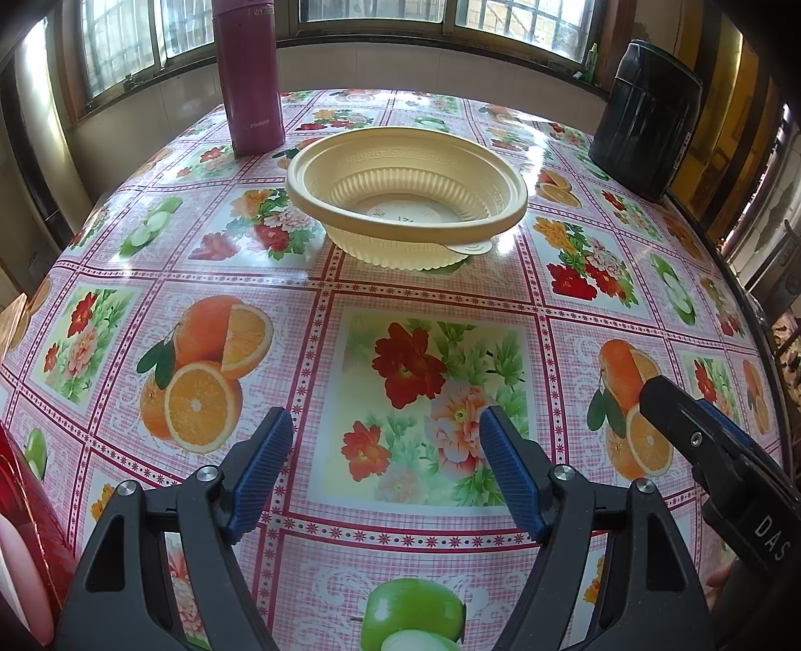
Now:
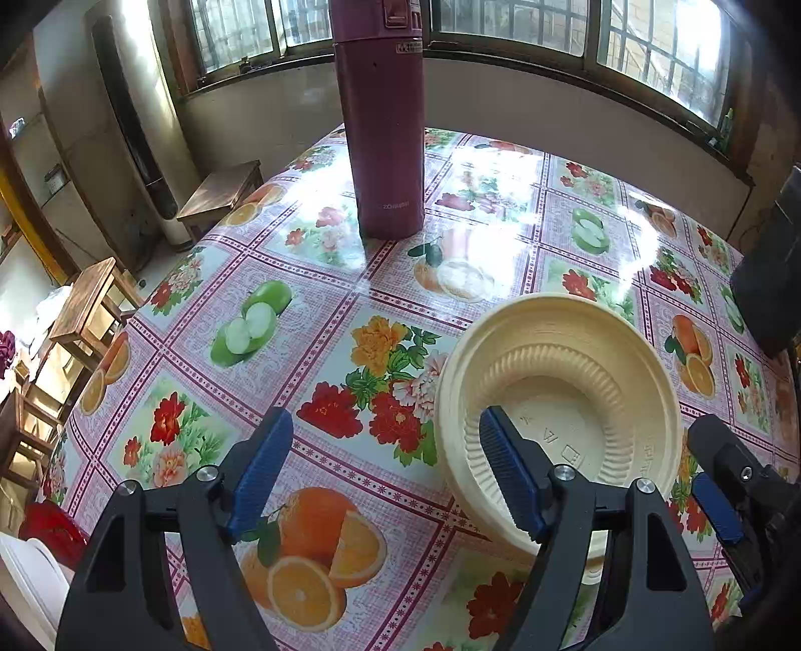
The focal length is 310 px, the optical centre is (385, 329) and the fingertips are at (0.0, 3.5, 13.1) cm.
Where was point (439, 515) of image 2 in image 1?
[315, 284]
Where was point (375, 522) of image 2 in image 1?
[258, 306]
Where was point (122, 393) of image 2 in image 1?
[44, 314]
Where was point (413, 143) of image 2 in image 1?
[268, 77]
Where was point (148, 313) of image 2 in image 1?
[67, 251]
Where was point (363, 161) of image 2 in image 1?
[232, 95]
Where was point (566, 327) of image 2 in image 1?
[399, 151]
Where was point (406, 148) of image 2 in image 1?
[263, 82]
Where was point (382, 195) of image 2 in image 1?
[248, 117]
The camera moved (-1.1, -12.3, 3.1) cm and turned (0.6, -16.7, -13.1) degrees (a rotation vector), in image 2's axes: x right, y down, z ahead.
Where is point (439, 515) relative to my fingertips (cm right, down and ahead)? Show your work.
Match in image 1: (315, 284)
Lens distortion: too large to triangulate
Depth by eye ~ 14.1 cm
Right of the camera ~ 2.9 cm
Down from the camera ~ 9.8 cm
From the fingertips = (right, down, depth) - fingertips = (2.9, 9.8, 14.1) - (0.0, 3.5, 13.1) = (2.9, 6.3, 1.0) cm
Is that point where the fingertips would close? no
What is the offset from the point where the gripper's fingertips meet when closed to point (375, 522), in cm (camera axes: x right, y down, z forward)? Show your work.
Match in image 1: (258, 306)
Lens distortion: too large to triangulate
Depth by eye ~ 14.1 cm
Right of the camera ~ -0.5 cm
Down from the camera ~ 10.2 cm
From the fingertips = (right, down, depth) - fingertips = (-0.5, 10.2, 14.1) - (0.0, 3.5, 13.1) = (-0.5, 6.7, 1.0) cm
Is that point where the fingertips would close? no
